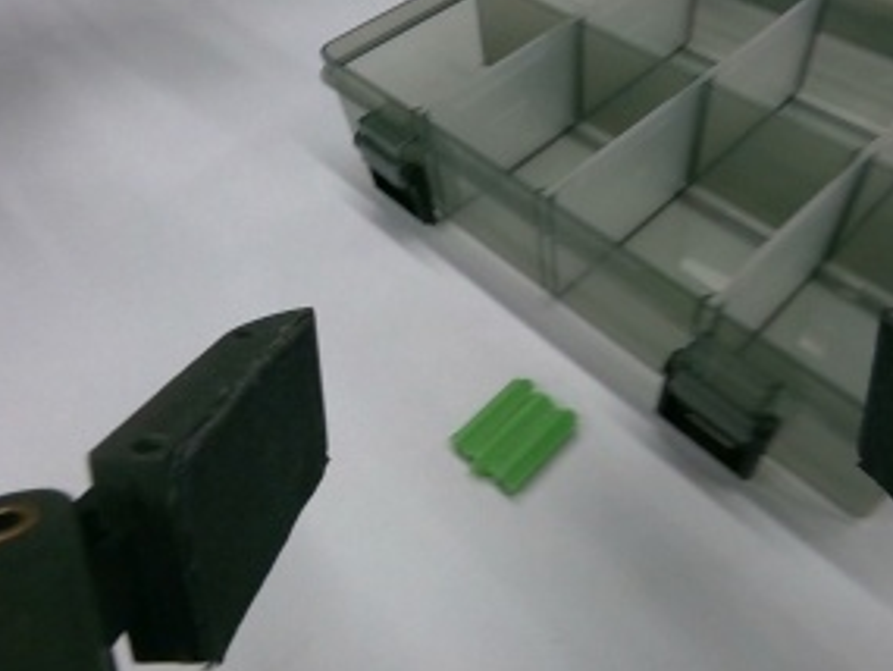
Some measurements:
How much is the width of the small green ribbed plug?
Options: 5.4 cm | 11.4 cm | 2.6 cm

2.6 cm

What's the distance to the small green ribbed plug from the camera position?
Options: 16.8 cm | 27.0 cm

16.8 cm

